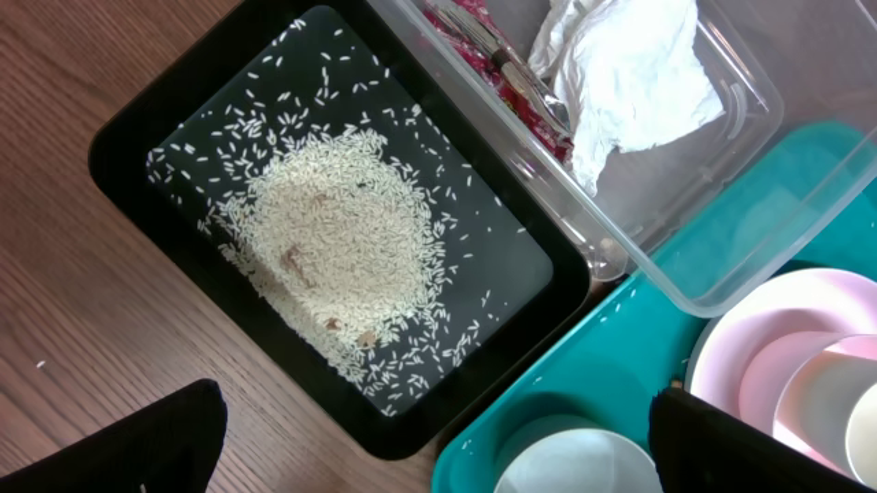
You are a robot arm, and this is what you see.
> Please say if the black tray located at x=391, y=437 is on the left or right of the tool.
Left
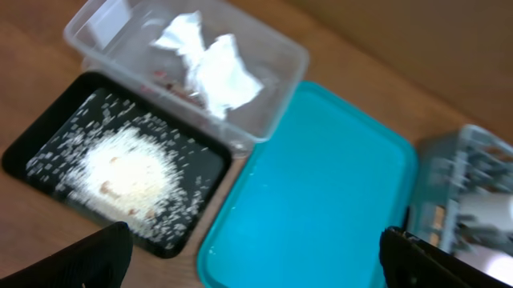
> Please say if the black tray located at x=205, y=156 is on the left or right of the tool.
Left
